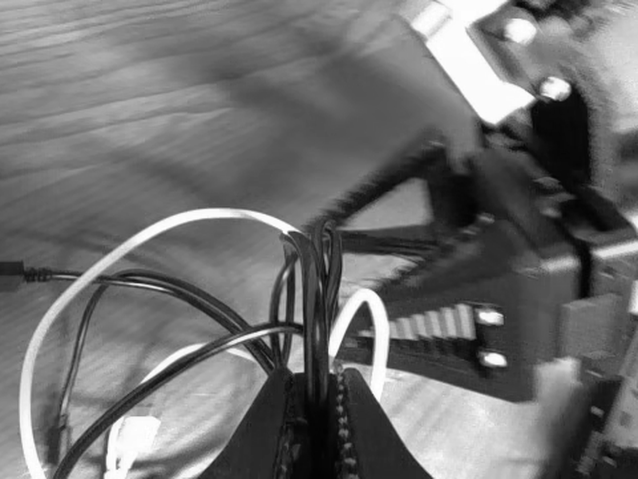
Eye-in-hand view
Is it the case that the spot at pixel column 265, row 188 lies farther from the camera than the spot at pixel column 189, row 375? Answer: yes
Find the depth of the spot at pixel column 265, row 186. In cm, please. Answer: 30.2cm
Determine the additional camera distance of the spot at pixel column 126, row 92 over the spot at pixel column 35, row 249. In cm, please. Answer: 5.0cm
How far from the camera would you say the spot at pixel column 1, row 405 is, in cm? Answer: 19.6cm
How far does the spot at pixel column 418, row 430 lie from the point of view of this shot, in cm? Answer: 30.7cm
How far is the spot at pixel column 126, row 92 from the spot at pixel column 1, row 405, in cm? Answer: 18.6cm
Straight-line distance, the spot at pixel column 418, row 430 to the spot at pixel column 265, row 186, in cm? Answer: 20.4cm
